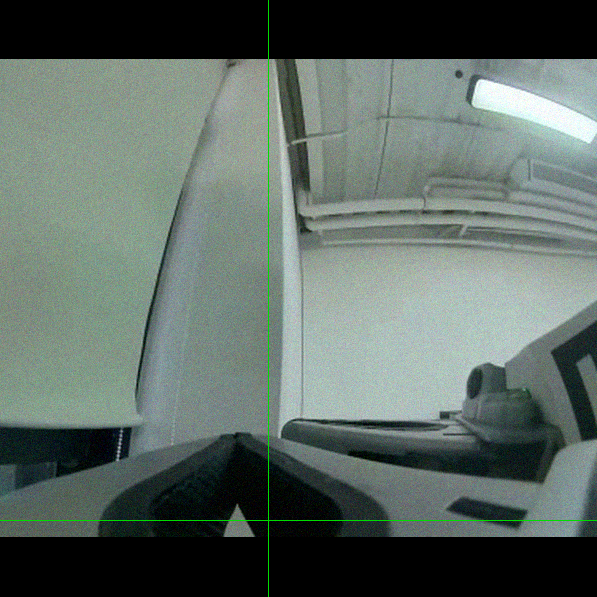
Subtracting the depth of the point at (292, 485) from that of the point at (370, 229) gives 2.0 m.
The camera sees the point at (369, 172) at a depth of 1.8 m.
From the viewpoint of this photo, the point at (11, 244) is 0.1 m away.
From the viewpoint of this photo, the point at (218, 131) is 0.6 m away.
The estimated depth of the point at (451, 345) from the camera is 1.8 m.
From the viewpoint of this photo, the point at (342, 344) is 1.8 m away.
